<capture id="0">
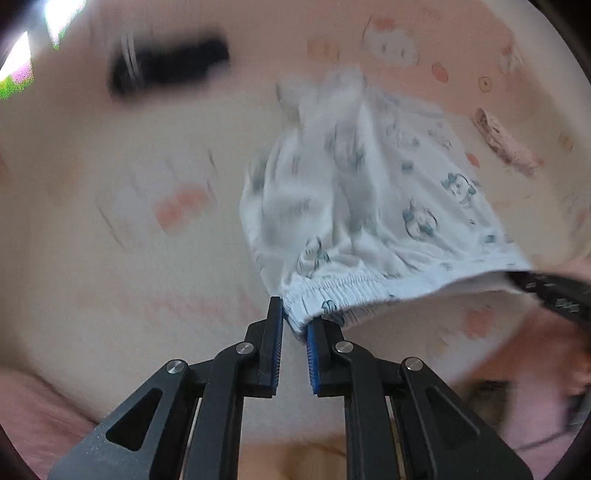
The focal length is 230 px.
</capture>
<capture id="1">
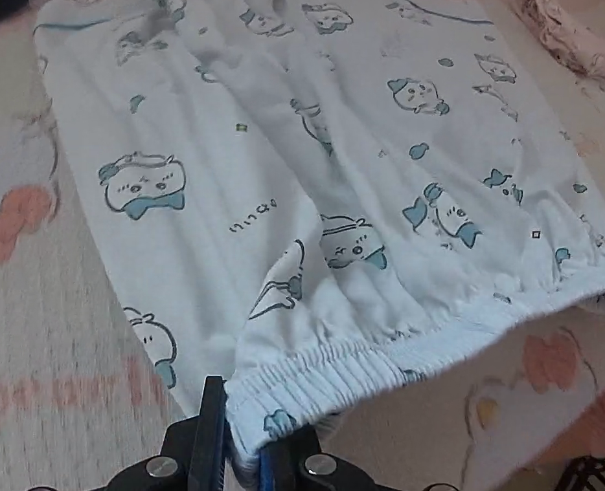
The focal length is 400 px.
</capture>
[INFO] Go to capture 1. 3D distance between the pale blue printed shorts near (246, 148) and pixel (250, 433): 0.119 m
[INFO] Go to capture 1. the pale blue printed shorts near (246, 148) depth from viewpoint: 0.168 m
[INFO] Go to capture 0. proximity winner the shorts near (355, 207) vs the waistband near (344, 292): The waistband
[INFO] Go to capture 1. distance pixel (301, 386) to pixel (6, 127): 0.243 m
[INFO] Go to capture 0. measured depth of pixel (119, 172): 0.215 m
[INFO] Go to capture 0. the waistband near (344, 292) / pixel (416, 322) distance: 0.099 m
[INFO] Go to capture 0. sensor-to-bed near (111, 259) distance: 0.172 m
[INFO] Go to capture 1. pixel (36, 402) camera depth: 0.136 m
